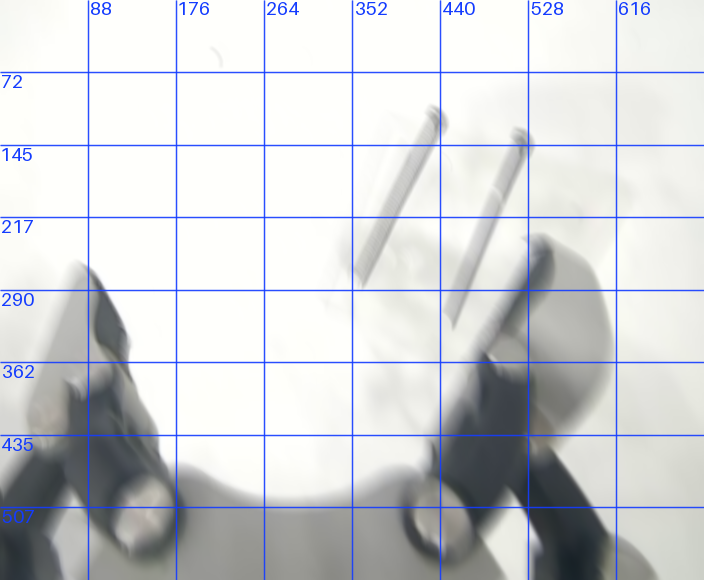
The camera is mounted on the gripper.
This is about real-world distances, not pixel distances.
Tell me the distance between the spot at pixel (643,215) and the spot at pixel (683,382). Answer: That's roughly 75 mm.
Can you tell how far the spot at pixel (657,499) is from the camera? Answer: I'd estimate 206 mm.
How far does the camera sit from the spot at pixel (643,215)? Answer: It's 181 mm away.
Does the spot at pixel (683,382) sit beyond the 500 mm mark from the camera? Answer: No
